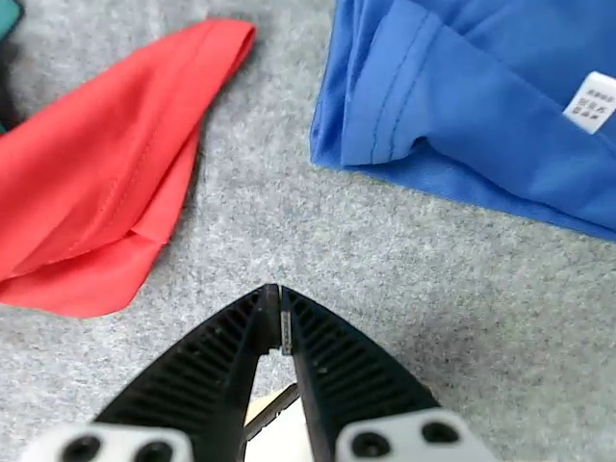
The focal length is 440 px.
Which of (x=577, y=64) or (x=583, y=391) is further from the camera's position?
(x=583, y=391)

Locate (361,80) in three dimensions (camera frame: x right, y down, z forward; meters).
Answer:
(0.020, -0.046, 0.137)

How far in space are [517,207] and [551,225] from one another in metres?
0.02

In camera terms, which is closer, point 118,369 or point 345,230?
point 345,230

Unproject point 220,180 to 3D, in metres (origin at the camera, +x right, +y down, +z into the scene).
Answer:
(-0.030, -0.019, 0.176)

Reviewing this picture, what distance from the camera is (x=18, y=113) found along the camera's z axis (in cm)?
16.6

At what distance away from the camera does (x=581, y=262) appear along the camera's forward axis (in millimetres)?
189

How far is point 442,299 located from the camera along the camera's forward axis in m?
0.20

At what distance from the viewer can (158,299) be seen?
19.8cm

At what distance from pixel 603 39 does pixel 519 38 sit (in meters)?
0.03

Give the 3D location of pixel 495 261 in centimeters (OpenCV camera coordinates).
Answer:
(8.6, 1.5, 18.9)

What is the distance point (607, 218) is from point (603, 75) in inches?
2.16

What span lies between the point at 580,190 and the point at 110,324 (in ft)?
0.67

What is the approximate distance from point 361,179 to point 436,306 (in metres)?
0.07

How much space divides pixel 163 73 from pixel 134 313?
0.11m

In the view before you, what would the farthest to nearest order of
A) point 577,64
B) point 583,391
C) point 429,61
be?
point 583,391 → point 577,64 → point 429,61

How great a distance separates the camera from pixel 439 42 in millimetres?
131

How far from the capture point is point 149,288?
196mm

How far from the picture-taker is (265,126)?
0.546 feet

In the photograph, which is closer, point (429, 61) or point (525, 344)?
point (429, 61)

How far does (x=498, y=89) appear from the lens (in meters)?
0.14

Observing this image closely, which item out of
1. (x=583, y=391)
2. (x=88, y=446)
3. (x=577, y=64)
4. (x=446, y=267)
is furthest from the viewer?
(x=583, y=391)

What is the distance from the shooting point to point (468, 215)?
18.0 centimetres
